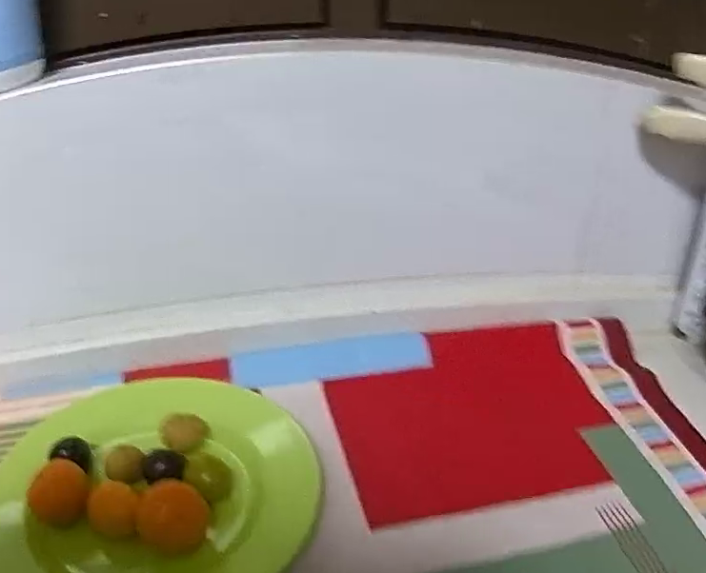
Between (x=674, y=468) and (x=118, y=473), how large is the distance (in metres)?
0.383

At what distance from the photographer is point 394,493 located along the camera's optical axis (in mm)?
342

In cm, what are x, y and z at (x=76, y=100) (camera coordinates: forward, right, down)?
(35.8, -18.2, -13.8)

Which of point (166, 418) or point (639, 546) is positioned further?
point (166, 418)

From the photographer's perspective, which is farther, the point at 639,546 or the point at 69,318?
the point at 69,318

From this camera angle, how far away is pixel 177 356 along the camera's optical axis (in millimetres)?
441

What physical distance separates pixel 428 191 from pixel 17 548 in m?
0.378

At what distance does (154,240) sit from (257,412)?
5.91 inches

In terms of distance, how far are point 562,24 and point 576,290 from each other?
0.249 meters

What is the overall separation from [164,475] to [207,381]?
0.329 feet

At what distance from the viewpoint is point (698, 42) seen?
19.84 inches

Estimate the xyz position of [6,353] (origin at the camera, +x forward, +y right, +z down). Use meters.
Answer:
(0.417, -0.280, 0.040)

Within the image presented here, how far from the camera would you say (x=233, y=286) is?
450mm

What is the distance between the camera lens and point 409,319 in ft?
1.566

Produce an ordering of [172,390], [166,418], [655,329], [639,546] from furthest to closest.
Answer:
[655,329]
[172,390]
[166,418]
[639,546]

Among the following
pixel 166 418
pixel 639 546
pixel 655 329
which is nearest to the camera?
pixel 639 546

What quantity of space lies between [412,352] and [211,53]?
27.5cm

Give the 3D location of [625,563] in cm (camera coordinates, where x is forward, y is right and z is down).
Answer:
(29.1, 16.5, 15.4)

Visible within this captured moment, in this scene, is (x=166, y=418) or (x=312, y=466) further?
(x=166, y=418)

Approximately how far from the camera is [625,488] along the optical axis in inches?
13.72

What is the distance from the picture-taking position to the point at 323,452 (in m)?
0.375

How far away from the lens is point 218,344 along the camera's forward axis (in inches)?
17.57

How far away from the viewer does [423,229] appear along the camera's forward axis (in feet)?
1.526
